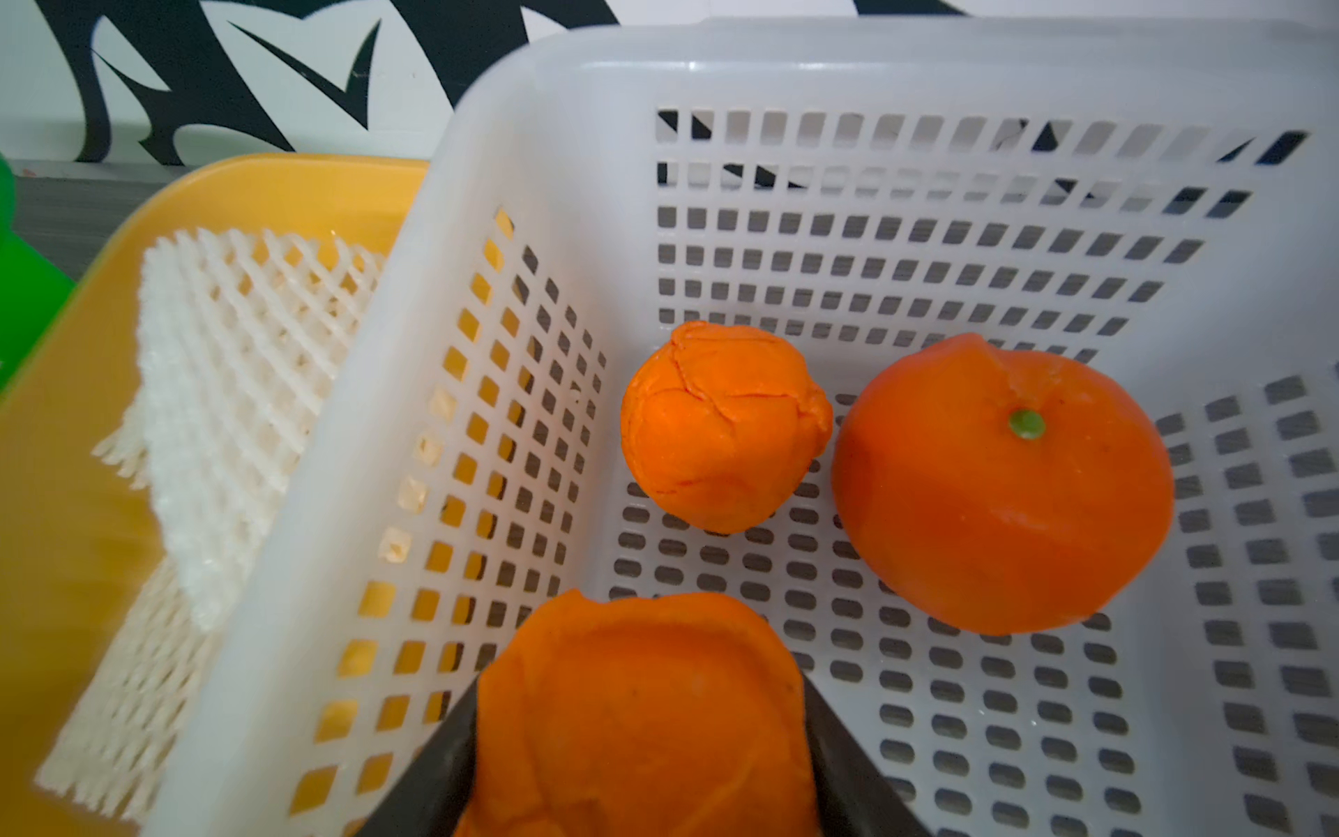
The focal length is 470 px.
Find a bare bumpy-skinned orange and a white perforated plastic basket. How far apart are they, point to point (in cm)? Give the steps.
Bare bumpy-skinned orange: pixel (727, 411), depth ≈ 13.1 cm
White perforated plastic basket: pixel (872, 187), depth ≈ 14.4 cm
Offset in the image plane ≈ 8.0 cm
Depth offset = 14.4 - 13.1 = 1.3 cm
Total distance = √(offset in the image plane² + depth offset²) = √(8.0² + 1.3²) = 8.1 cm
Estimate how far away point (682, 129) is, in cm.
14.1
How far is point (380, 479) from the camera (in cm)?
9.7
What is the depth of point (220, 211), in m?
0.198
